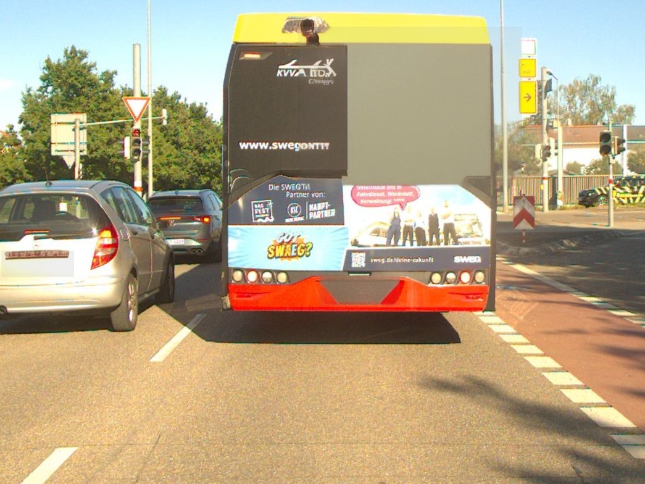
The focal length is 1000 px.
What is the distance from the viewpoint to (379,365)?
8778mm

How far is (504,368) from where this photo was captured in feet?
27.9

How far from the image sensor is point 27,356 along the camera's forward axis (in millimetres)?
9479

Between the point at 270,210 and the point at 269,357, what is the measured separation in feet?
4.16

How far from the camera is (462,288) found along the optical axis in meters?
9.12

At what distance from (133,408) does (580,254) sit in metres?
16.5

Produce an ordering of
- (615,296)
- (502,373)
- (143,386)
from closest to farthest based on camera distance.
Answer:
(143,386), (502,373), (615,296)

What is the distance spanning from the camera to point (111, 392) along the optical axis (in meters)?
7.60

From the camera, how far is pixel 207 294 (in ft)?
47.2

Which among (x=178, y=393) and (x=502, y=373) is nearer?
(x=178, y=393)

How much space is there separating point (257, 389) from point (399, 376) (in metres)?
1.29

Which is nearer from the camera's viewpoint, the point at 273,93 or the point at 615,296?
the point at 273,93

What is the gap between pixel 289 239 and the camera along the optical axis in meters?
9.07

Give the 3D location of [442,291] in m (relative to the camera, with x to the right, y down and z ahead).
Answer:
(1.09, 0.43, 9.10)

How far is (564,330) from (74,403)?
552cm

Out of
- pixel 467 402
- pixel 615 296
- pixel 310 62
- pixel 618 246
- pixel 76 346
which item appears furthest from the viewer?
pixel 618 246

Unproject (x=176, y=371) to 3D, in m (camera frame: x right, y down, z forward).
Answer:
(-1.22, 1.03, 8.46)

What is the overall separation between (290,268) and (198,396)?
1974 mm

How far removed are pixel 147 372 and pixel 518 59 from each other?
24.1 metres

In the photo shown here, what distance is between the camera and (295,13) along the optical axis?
9.07m

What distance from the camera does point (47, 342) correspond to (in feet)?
33.6

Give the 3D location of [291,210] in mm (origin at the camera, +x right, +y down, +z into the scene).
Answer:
(-285, -270, 9045)

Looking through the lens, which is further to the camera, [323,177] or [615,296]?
[615,296]
